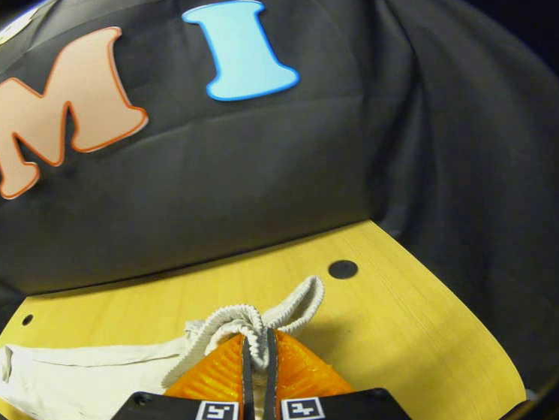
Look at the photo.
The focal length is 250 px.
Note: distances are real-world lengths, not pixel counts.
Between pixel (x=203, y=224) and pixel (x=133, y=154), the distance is 21.7 centimeters.
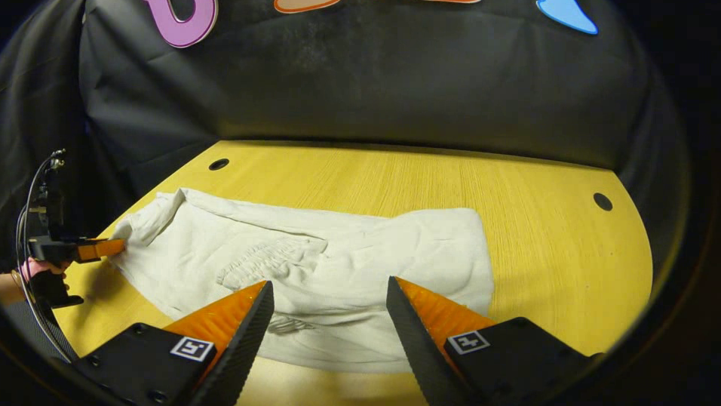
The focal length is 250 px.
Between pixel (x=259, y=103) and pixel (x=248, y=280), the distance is 43.1 centimeters.
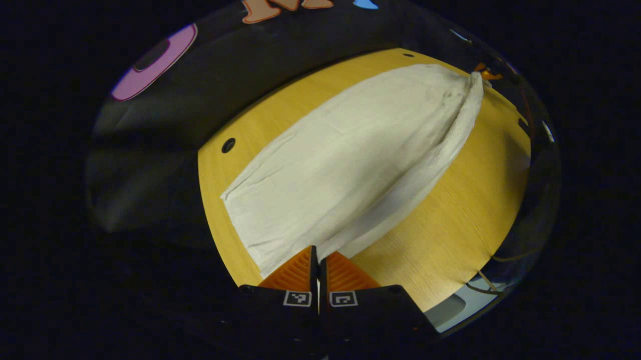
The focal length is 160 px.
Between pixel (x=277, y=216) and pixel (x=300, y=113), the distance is 21.1 centimeters.
